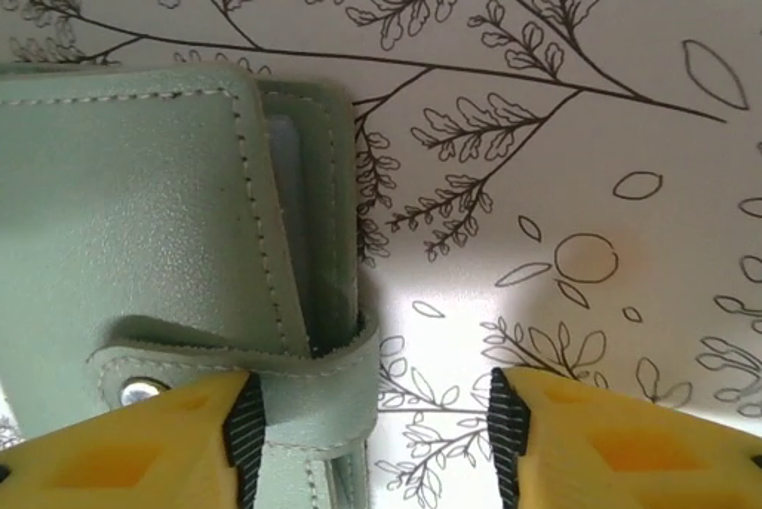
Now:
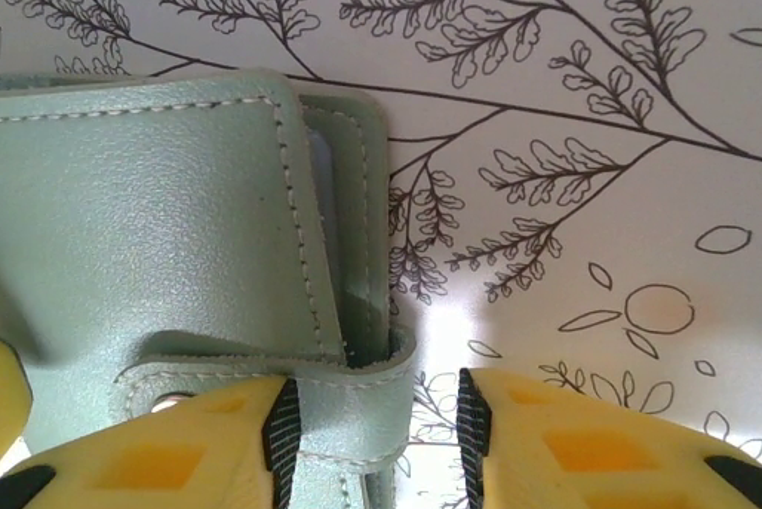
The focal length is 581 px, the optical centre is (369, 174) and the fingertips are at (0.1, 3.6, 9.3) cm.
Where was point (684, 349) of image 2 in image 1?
[611, 297]
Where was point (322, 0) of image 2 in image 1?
out of view
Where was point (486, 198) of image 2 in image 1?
[420, 156]
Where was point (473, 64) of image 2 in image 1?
[399, 26]
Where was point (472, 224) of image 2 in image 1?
[408, 184]
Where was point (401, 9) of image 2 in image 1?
out of view
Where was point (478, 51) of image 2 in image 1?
[403, 13]
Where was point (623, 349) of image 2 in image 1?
[556, 301]
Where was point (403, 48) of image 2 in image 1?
[335, 14]
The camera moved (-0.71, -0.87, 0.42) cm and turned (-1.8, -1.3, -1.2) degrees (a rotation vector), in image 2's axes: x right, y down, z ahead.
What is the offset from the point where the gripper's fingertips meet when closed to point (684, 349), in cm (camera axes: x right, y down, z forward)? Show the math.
Same point in image 1: (611, 297)
Lens distortion: small
With the camera's turn undone = (611, 297) rotated by (1.8, 1.3, 1.2) degrees = (623, 284)
Parallax in y = 284 − 349 = -65 px
Pixels from centre = 284 − 174 = 110 px
Depth = (focal length × move down − pixels from centre × move ahead) / parallax = (581 × (-0.87) − 110 × 0.42) / (-65) = (-505.47 − 46.2) / (-65) = -551.67 / (-65) = 8.5 cm
Right of the camera = (x − centre x) × depth / focal length = (684 − 369) × 8.5 / 581 = 4.6 cm
Down from the camera = (y − centre y) × depth / focal length = (349 − 174) × 8.5 / 581 = 2.6 cm
Offset = (right, down, depth) − fingertips = (4.6, 2.6, 8.5) − (0.1, 3.6, 9.3) = (4.5, -1.0, -0.8) cm
If I closed now, would that point be between the fingertips? maybe
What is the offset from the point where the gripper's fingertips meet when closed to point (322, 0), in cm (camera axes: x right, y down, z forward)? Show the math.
Same point in image 1: out of view, so can't triangulate
Depth by eye ≈ 7.9 cm
Right of the camera = (x − centre x) × depth / focal length = (322 − 369) × 7.9 / 581 = -0.6 cm
Down from the camera = (y − centre y) × depth / focal length = (0 − 174) × 7.9 / 581 = -2.4 cm
Offset = (right, down, depth) − fingertips = (-0.6, -2.4, 7.9) − (0.1, 3.6, 9.3) = (-0.7, -6.0, -1.4) cm
If I closed now, would that point be between the fingertips? no
